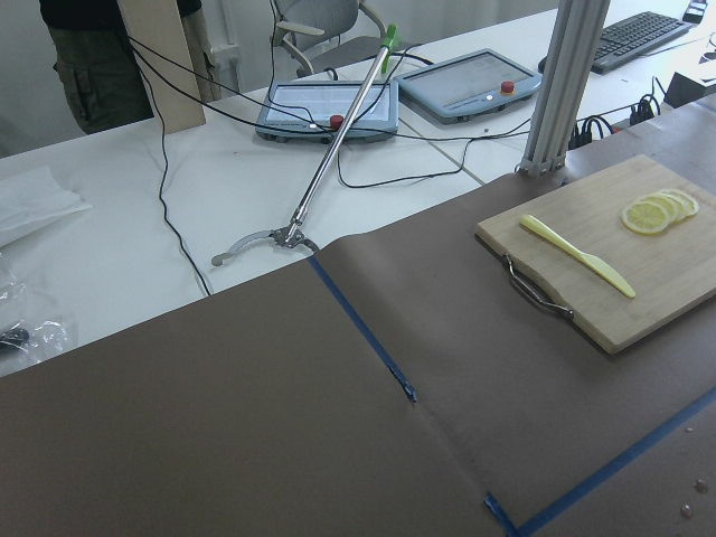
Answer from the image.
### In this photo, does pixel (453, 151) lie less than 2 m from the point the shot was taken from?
yes

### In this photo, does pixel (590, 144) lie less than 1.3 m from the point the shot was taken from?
yes

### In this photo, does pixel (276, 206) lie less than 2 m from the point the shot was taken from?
yes

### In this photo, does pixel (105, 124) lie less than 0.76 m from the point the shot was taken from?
no

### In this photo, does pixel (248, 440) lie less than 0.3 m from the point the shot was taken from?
no

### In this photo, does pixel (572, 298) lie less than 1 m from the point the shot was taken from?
yes

